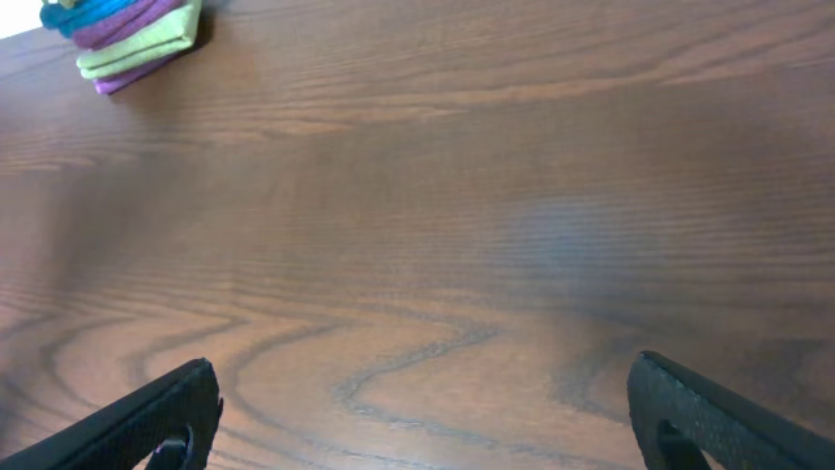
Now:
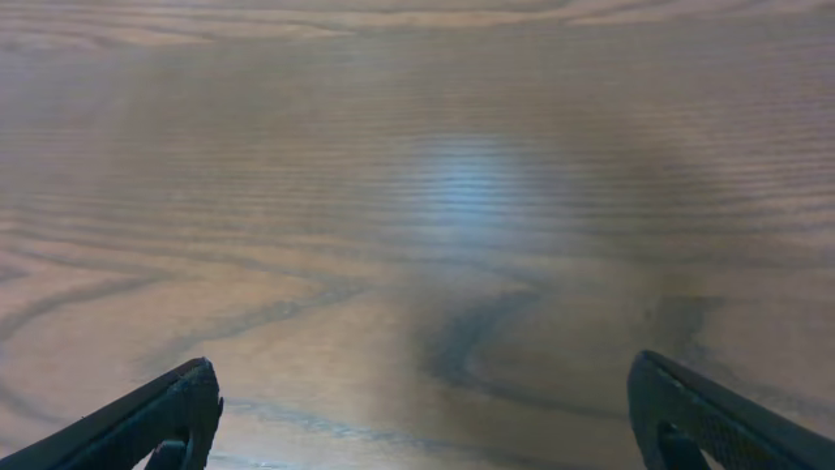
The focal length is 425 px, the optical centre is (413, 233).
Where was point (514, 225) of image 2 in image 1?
[621, 276]
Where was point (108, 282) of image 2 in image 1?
[304, 327]
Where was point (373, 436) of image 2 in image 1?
[517, 449]
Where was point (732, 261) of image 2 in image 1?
[834, 307]
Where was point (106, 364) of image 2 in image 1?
[312, 389]
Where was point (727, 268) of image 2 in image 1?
[828, 313]
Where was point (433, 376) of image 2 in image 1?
[562, 403]
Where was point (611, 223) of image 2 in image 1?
[710, 273]
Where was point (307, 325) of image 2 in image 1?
[456, 361]
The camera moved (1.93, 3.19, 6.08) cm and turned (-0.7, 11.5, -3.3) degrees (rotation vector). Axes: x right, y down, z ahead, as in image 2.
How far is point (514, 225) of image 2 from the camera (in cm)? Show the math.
Same point in image 1: (621, 276)
Lens distortion: small
Without the rotation = (621, 276) rotated by (0.7, -11.5, 3.3) degrees = (521, 277)
Parallax in y = 277 - 225 = 52 px
Pixels from centre = 277 - 233 = 44 px
Depth = (focal length * move down - pixels from centre * move ahead) / parallax = (425 * 3.19 - 44 * 6.08) / 52 = (1355.75 - 267.52) / 52 = 1088.23 / 52 = 20.9 cm
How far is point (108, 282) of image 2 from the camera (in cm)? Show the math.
Same point in image 1: (304, 327)
Lens distortion: small
Without the rotation = (304, 327) rotated by (0.7, -11.5, 3.3) degrees = (202, 319)
Parallax in x = 202 - 108 = 94 px
Pixels from centre = 202 - 413 = -211 px
Depth = (focal length * move right - pixels from centre * move ahead) / parallax = (425 * 1.93 - (-211) * 6.08) / 94 = (820.25 - (-1282.88)) / 94 = 2103.13 / 94 = 22.4 cm
